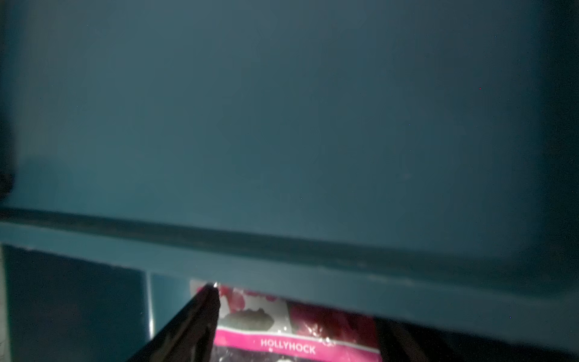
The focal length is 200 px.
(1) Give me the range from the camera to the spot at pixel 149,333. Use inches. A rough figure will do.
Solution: 6 in
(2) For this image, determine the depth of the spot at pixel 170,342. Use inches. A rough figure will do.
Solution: 3 in
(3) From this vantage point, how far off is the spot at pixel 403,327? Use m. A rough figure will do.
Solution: 0.07 m
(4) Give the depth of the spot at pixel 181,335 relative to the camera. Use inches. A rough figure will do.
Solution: 3 in
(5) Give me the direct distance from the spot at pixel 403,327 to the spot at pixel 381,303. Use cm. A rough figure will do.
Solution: 4 cm
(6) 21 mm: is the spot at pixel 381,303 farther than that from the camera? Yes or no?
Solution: Yes
